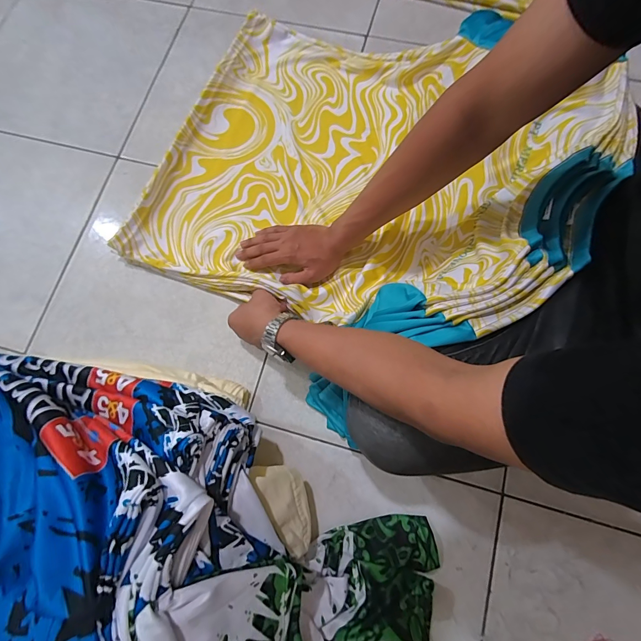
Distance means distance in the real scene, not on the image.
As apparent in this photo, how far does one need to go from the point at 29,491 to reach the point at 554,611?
0.654 meters

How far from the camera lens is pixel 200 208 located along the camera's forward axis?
62.4 centimetres

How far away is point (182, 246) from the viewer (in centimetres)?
60.8

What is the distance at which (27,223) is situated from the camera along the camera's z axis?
25.41 inches

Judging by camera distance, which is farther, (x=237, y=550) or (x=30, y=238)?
(x=30, y=238)

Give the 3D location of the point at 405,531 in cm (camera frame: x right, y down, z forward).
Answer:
(12.0, 29.5, 47.2)

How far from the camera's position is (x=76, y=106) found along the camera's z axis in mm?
686

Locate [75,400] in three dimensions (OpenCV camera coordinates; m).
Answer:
(-0.283, 0.093, 0.402)

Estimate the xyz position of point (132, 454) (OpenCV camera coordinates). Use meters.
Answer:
(-0.174, 0.125, 0.321)

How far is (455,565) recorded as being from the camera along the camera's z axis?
18.54 inches

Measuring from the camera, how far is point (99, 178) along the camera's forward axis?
26.31 inches

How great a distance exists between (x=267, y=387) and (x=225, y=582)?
278 millimetres

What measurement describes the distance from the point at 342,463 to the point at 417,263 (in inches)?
13.34

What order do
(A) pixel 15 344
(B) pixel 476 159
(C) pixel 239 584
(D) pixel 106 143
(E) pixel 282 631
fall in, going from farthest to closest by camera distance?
1. (D) pixel 106 143
2. (A) pixel 15 344
3. (B) pixel 476 159
4. (E) pixel 282 631
5. (C) pixel 239 584

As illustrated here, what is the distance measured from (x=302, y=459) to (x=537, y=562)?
35.5 centimetres

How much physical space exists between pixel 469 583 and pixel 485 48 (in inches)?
30.07

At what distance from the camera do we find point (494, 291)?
385mm

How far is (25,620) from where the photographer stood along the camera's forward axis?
27.5 cm

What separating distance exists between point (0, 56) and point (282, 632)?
1.136 metres

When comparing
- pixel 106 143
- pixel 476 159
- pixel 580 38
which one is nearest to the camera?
pixel 580 38

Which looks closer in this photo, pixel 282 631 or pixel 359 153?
pixel 282 631

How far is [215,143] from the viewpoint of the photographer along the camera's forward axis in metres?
0.653

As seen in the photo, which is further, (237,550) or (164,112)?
(164,112)
